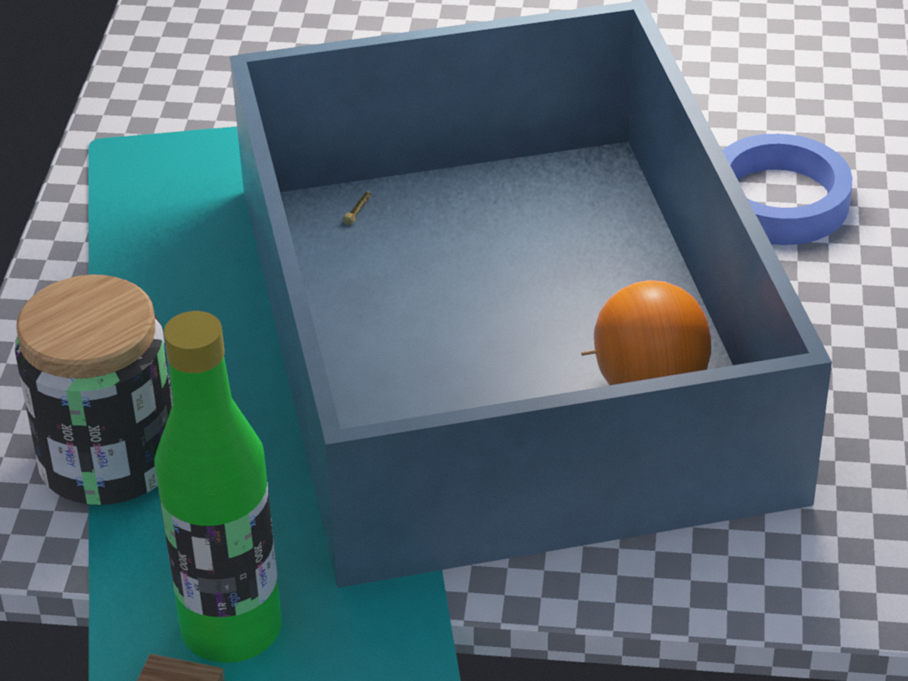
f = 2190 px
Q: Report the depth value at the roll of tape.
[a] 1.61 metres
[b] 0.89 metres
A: [a]
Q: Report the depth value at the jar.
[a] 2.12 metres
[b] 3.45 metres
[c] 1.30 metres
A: [c]
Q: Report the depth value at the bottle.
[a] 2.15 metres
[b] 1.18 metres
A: [b]
